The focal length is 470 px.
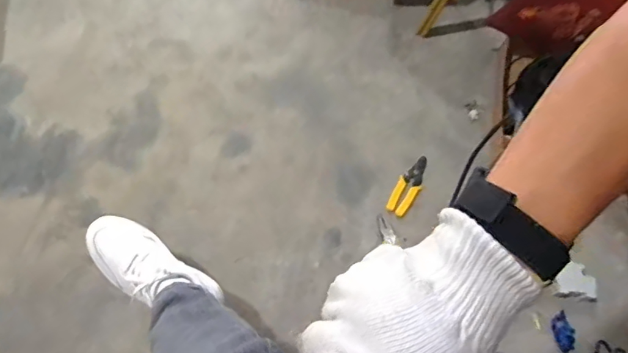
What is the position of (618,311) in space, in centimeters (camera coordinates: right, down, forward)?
(60.1, 26.8, 100.2)

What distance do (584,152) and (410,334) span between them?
140mm

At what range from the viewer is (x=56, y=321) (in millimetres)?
905

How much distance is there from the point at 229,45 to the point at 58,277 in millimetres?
731

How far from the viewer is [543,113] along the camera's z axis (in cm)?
28.4

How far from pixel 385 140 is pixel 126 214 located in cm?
61.8

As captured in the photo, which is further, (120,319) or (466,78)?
(466,78)

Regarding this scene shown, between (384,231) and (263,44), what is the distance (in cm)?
63.9

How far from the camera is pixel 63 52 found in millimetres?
1187

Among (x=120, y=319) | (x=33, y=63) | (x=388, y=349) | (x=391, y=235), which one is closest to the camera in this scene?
(x=388, y=349)

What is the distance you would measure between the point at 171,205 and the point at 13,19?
692 mm

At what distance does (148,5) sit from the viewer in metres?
1.13

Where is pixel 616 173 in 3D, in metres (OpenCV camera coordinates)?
(0.163, -0.002, 0.271)

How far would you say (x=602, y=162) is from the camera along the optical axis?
273mm

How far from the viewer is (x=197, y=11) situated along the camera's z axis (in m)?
1.23

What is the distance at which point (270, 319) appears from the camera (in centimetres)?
95.9

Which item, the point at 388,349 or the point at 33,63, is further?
the point at 33,63

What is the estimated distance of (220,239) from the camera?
98.3cm

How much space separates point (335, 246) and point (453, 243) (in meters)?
0.76

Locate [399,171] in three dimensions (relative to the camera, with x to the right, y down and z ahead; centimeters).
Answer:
(20.1, -1.3, 114.3)

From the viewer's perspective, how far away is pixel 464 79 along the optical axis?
1.27 meters

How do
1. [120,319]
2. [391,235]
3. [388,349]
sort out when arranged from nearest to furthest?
[388,349], [120,319], [391,235]

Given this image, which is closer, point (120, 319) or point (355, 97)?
point (120, 319)
